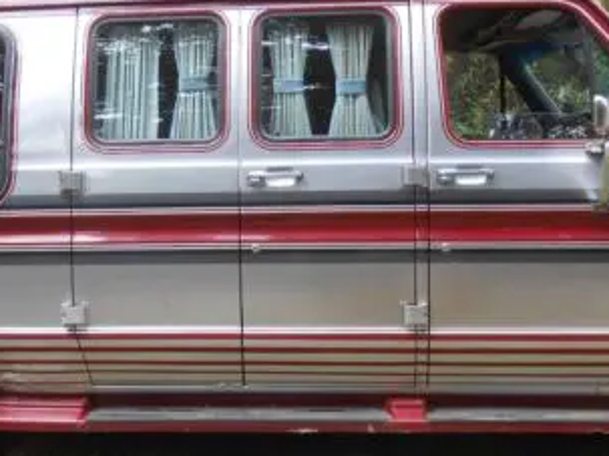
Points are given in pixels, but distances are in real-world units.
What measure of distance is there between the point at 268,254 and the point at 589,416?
1519 mm

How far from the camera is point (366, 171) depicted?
443 cm

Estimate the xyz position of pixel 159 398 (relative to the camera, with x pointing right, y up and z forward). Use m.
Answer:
(-0.66, -0.77, 4.67)

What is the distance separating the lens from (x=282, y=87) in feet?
14.9

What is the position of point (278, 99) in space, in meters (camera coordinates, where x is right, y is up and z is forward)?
(-0.12, 0.56, 4.53)

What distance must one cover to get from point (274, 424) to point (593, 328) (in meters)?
1.40

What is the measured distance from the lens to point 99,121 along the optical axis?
4.52m

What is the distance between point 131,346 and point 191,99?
3.69 feet

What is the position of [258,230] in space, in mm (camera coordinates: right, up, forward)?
(-199, -8, 4431)

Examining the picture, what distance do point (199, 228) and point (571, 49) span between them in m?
1.78

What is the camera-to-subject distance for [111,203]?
14.6 feet

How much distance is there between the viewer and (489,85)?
466 centimetres

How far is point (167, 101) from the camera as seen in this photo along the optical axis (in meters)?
4.57

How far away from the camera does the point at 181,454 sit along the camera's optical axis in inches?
200

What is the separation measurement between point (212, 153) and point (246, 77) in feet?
1.20

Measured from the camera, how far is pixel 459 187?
14.5 feet

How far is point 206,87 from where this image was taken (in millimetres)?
4541

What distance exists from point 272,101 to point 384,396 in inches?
54.7
